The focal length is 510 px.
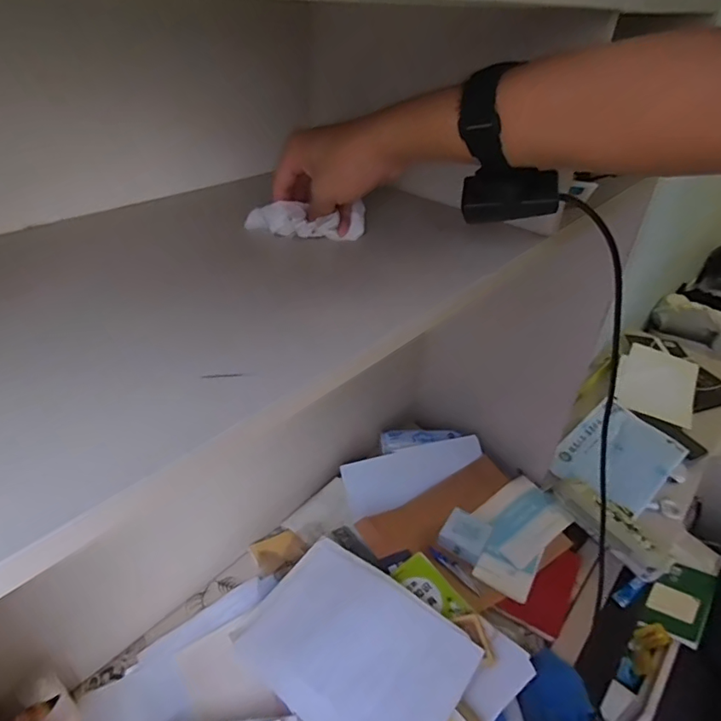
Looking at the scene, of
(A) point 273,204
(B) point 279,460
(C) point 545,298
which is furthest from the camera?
(C) point 545,298

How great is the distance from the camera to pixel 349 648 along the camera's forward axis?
684mm

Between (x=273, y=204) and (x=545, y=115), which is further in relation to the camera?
(x=273, y=204)

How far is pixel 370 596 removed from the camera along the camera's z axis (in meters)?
0.735

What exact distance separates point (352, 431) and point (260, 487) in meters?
0.221

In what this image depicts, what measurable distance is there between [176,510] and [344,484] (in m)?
0.320

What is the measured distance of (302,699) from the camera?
0.644 m

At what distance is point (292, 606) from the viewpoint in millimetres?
741

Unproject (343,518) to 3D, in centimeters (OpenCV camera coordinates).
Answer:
(-3.2, 30.1, 97.6)

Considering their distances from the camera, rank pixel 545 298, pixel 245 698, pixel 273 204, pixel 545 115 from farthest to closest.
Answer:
pixel 545 298, pixel 245 698, pixel 273 204, pixel 545 115

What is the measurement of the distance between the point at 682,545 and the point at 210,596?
1.318 m

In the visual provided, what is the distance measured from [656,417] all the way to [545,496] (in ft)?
1.405

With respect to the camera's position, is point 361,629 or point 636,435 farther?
point 636,435

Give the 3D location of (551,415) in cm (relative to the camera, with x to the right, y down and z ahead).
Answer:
(48.9, 14.0, 131.0)

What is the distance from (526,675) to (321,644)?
0.947ft

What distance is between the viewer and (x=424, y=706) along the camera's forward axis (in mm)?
643

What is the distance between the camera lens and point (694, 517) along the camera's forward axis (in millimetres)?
1657

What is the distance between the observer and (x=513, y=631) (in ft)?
2.557

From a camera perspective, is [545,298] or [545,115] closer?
[545,115]

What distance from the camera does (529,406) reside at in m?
1.313

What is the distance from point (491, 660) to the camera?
0.696 metres

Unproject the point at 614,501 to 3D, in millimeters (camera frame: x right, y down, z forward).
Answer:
(513, 285, 1035)

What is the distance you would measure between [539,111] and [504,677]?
0.718 metres
